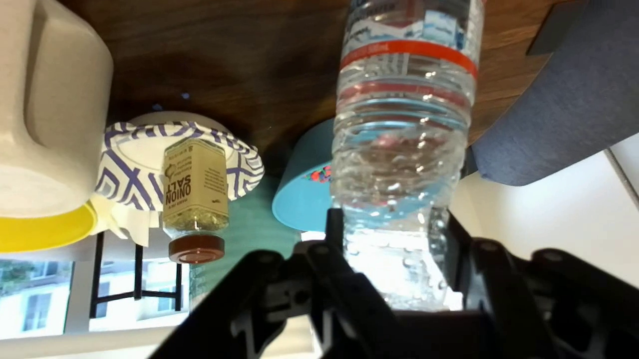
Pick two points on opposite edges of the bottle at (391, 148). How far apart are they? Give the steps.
Real size: about 5.7 cm
Endpoints: (333, 142), (463, 157)
Size in the image = sqrt((463 - 333)^2 + (157 - 142)^2) = 131 px
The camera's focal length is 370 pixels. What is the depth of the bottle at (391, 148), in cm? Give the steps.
Depth = focal length * real size / size in the image = 370 * 5.7 / 131 = 16.1 cm
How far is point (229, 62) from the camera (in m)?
0.253
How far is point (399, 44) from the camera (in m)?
0.150
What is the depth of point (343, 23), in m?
0.235
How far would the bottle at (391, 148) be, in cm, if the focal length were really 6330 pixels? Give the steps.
Depth = focal length * real size / size in the image = 6330 * 5.7 / 131 = 275.4 cm
